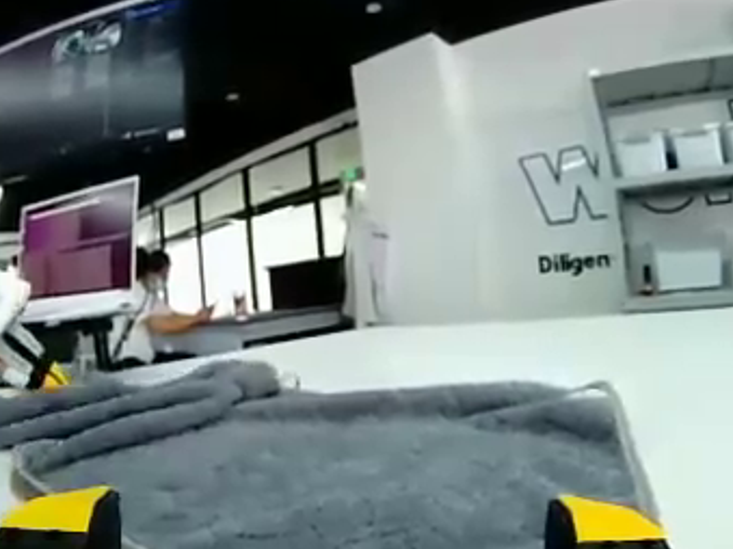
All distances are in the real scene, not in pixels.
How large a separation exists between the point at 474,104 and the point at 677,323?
8.380ft

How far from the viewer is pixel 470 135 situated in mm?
2933

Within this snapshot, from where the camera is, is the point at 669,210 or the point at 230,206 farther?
the point at 230,206

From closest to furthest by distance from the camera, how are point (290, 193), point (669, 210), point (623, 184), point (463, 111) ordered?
point (623, 184) → point (669, 210) → point (463, 111) → point (290, 193)

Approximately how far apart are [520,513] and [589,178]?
2.776m

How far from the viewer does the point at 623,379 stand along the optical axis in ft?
1.351

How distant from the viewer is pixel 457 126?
2863 mm

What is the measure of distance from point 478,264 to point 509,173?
635mm

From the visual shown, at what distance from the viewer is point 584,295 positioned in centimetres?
257.9

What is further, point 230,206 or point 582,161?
point 230,206

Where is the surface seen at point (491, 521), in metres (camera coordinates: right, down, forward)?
(0.057, 0.107, 0.175)

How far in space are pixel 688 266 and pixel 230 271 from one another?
15.014 feet

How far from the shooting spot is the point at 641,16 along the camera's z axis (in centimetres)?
220.2

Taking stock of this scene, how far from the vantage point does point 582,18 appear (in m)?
2.444

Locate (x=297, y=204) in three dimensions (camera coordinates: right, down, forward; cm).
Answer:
(-69.6, -71.9, 459.5)

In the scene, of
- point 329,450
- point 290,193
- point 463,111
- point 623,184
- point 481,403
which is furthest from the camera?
point 290,193

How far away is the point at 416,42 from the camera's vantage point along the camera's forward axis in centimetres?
291.6

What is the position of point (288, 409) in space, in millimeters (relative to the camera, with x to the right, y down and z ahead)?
(-66, 117, 380)

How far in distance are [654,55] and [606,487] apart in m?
3.015

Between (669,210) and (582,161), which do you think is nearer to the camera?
(669,210)

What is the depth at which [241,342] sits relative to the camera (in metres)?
2.438

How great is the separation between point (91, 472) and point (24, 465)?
2.05 inches

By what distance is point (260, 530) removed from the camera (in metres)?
0.185
